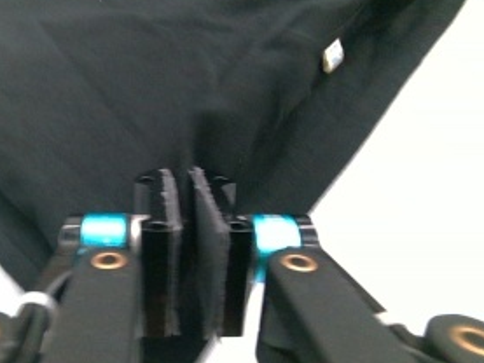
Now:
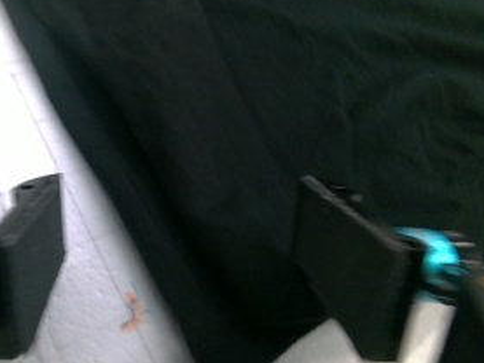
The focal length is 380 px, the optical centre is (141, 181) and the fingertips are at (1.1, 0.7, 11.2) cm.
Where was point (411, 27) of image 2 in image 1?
out of view
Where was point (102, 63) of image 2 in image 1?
out of view
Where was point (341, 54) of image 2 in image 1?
[201, 31]
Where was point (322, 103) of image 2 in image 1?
[194, 84]
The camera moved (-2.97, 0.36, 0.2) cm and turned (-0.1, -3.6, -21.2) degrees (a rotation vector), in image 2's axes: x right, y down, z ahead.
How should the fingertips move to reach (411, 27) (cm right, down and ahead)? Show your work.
In image 1: out of view, so can't triangulate
Depth: about 20.8 cm
Right of the camera: about 14.9 cm
Down from the camera: about -8.6 cm
Offset = (right, down, depth) - fingertips = (14.9, -8.6, 20.8) - (1.1, 0.7, 11.2) = (13.8, -9.3, 9.6) cm
Would closing now pinch that exact spot? no
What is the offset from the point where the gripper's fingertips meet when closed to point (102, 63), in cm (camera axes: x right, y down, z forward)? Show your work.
In image 1: out of view, so can't triangulate
Depth: about 12.8 cm
Right of the camera = (x - centre x) * depth / focal length = (102 - 141) * 12.8 / 380 = -1.3 cm
Down from the camera = (y - centre y) * depth / focal length = (63 - 181) * 12.8 / 380 = -4.0 cm
Offset = (right, down, depth) - fingertips = (-1.3, -4.0, 12.8) - (1.1, 0.7, 11.2) = (-2.4, -4.7, 1.6) cm
Would closing now pinch that exact spot? no
